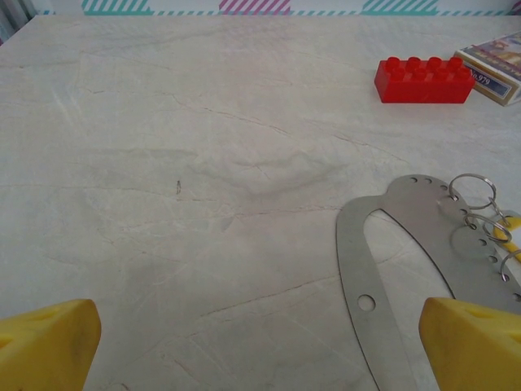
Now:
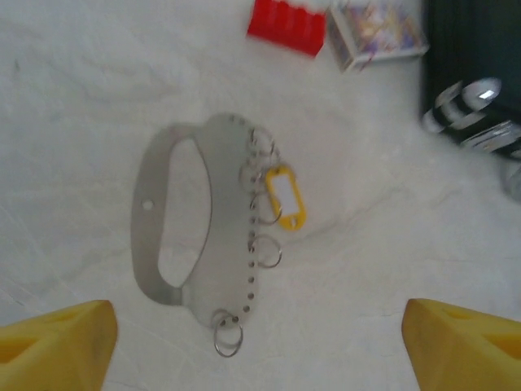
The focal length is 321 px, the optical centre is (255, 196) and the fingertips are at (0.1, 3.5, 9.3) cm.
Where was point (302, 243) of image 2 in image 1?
out of view
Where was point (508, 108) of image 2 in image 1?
out of view
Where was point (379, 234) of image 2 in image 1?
out of view
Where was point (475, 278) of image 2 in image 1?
out of view
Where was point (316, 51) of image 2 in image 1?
[466, 93]
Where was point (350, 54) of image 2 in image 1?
[508, 83]
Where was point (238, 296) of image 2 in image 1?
out of view
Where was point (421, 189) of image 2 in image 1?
out of view
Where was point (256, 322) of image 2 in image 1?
out of view
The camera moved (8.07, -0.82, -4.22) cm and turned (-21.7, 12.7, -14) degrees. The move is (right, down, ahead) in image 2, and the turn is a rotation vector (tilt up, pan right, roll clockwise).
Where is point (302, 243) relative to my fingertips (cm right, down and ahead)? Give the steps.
Match in image 1: out of view, so can't triangulate
Estimated depth ≈ 23.2 cm
Right of the camera = (x - centre x) * depth / focal length = (302 - 255) * 23.2 / 321 = 3.4 cm
Down from the camera = (y - centre y) * depth / focal length = (243 - 196) * 23.2 / 321 = 3.4 cm
Offset = (right, down, depth) - fingertips = (3.4, 3.4, 23.2) - (0.1, 3.5, 9.3) = (3.3, -0.1, 13.9) cm
Is that point where the fingertips would close? no
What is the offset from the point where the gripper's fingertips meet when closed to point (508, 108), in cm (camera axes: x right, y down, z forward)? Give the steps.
Match in image 1: out of view, so can't triangulate
Estimated depth ≈ 24.4 cm
Right of the camera ≈ 19.5 cm
Down from the camera ≈ -6.8 cm
Offset = (right, down, depth) - fingertips = (19.5, -6.8, 24.4) - (0.1, 3.5, 9.3) = (19.4, -10.3, 15.1) cm
Is that point where the fingertips would close? no
